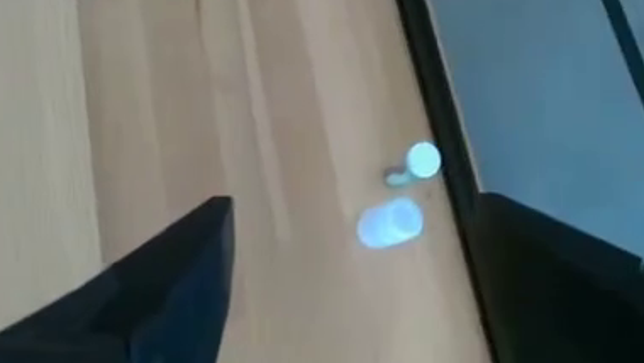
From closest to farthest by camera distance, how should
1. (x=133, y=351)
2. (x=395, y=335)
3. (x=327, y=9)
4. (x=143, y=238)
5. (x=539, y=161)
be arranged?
(x=133, y=351) < (x=143, y=238) < (x=395, y=335) < (x=327, y=9) < (x=539, y=161)

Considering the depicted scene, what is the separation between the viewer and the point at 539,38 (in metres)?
1.669

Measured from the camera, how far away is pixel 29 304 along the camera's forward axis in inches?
10.15

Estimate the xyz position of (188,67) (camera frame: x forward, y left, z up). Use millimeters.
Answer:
(455, 113, 97)

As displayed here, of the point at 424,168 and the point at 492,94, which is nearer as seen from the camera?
the point at 424,168

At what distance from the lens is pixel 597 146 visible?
163.9 centimetres

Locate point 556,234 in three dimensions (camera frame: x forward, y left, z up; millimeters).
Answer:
(89, -37, -8)

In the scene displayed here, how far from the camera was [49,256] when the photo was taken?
0.265m

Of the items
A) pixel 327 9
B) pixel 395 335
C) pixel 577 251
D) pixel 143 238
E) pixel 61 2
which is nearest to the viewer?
pixel 577 251

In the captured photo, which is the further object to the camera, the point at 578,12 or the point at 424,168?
the point at 578,12

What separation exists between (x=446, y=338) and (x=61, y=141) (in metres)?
0.337

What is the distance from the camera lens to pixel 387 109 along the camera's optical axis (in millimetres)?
499

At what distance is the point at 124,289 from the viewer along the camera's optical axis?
0.226ft

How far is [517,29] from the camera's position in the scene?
1651 millimetres

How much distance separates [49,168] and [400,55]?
341mm

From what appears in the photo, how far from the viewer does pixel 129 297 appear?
0.220 ft

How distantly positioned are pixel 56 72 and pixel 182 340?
25.3cm

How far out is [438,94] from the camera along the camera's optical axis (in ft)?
1.643

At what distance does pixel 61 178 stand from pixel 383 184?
27.8 centimetres

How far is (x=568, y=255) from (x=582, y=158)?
1.693 m

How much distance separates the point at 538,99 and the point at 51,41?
1.547m

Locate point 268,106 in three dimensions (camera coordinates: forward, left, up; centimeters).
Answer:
(46.8, 4.6, 6.5)

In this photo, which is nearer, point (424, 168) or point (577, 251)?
point (577, 251)
